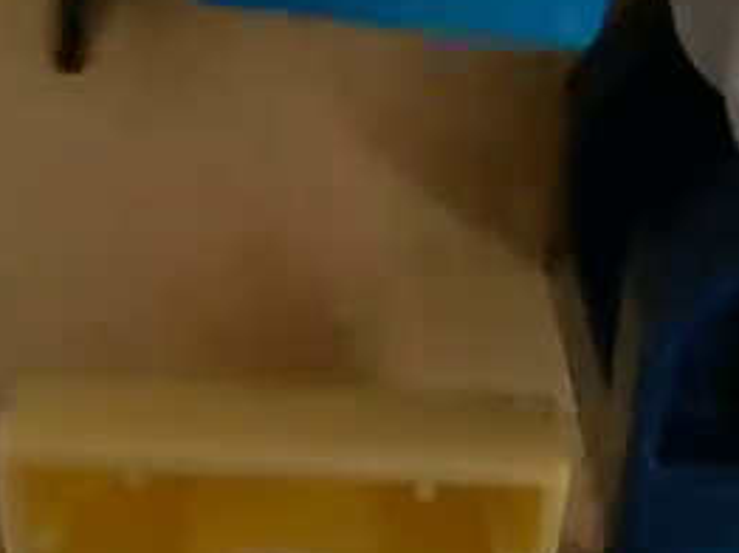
the spot at pixel [393, 339] vs the spot at pixel [390, 534] nearer camera:
The spot at pixel [390, 534]
the spot at pixel [559, 252] vs the spot at pixel [204, 396] nearer camera:
The spot at pixel [204, 396]
depth of the spot at pixel [88, 246]:
4 inches
measured depth of the spot at pixel [387, 382]:
4 inches
distance from camera to the spot at pixel [52, 323]:
4 inches
